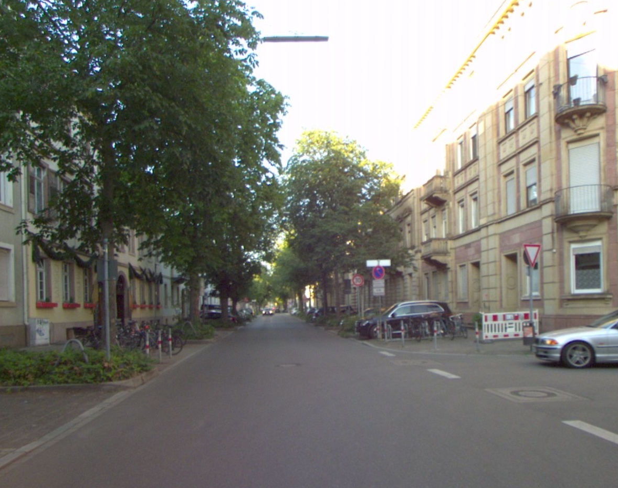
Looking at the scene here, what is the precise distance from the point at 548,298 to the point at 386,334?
6.14 metres

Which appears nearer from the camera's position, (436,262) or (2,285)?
(2,285)

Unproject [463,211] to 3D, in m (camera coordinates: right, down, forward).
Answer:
(8.69, -1.70, 26.88)

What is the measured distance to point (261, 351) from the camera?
17804mm

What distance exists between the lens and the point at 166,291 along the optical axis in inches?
1684

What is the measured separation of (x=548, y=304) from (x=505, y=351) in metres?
3.53

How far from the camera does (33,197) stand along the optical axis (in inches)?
780

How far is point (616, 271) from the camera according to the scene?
615 inches

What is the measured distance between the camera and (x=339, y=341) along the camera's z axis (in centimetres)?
2223

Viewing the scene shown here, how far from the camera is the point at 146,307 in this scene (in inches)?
1405

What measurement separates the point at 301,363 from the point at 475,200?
16006mm

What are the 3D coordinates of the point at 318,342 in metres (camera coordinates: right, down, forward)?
(0.50, 4.64, 21.84)

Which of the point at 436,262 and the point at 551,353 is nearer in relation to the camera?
the point at 551,353

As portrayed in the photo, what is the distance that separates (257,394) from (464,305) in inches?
764

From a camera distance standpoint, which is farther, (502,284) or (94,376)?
(502,284)

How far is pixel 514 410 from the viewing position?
22.6ft

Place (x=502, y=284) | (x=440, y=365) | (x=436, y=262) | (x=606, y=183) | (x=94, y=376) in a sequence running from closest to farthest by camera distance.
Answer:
(x=94, y=376) → (x=440, y=365) → (x=606, y=183) → (x=502, y=284) → (x=436, y=262)

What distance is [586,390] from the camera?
8235 mm

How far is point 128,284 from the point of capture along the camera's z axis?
31.7 metres

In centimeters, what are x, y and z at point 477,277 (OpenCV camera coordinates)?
(887, 185, 2483)

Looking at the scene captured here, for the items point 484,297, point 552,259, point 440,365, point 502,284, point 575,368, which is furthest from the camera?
point 484,297

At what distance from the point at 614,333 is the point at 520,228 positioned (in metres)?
10.4

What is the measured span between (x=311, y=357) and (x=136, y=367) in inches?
241
